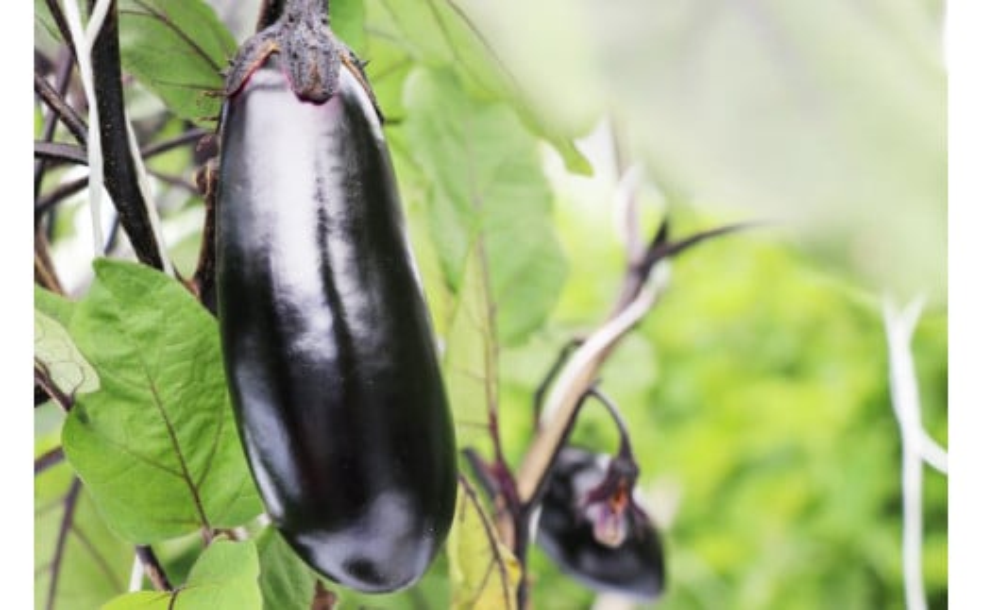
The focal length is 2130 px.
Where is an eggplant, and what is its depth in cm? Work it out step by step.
Location: (599, 525)
Edges: (558, 456), (644, 599)
Apparent size = √((644 - 558)² + (599 - 456)²) = 167 px
Physical size ≈ 7.7 cm
Depth = focal length × physical size / apparent size = 2130 × 7.7 / 167 = 98.2 cm
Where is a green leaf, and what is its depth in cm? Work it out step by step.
Location: (157, 410)
Edges: (123, 263), (180, 531)
Apparent size = √((180 - 123)² + (531 - 263)²) = 274 px
Physical size ≈ 10.5 cm
Depth = focal length × physical size / apparent size = 2130 × 10.5 / 274 = 81.6 cm
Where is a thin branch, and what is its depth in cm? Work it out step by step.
Location: (576, 389)
Edges: (518, 490), (641, 289)
Apparent size = √((641 - 518)² + (490 - 289)²) = 236 px
Physical size ≈ 10.7 cm
Depth = focal length × physical size / apparent size = 2130 × 10.7 / 236 = 96.6 cm
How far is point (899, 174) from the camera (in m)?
0.659
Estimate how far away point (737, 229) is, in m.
0.931
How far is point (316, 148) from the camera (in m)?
0.777
